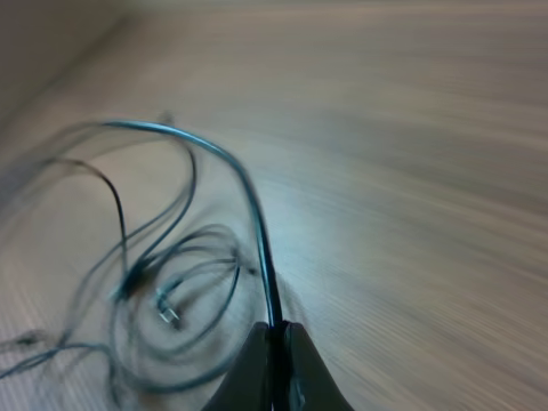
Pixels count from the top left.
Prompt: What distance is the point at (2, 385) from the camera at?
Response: approx. 33.4 cm

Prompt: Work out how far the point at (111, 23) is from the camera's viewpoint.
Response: approx. 83.8 cm

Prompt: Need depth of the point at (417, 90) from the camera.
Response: approx. 33.9 cm

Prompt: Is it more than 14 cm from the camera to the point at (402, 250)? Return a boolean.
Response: true

